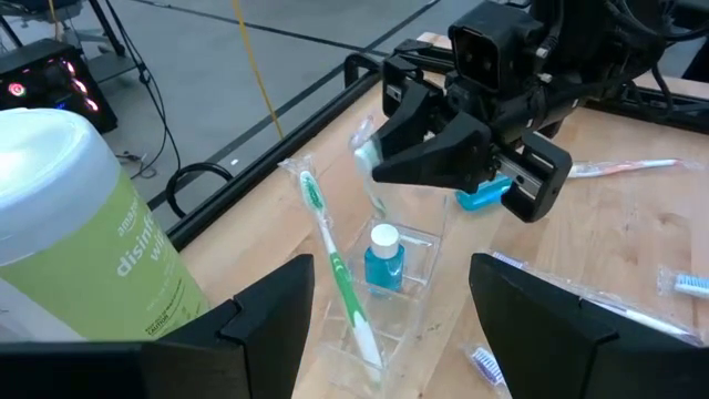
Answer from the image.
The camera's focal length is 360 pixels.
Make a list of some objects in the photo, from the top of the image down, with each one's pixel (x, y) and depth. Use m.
1. black power supply box: [44, 73]; 1.839 m
2. small blue liquid bottle: [384, 256]; 0.316 m
3. disinfecting wipes canister: [83, 256]; 0.203 m
4. clear plastic organizer: [393, 317]; 0.342 m

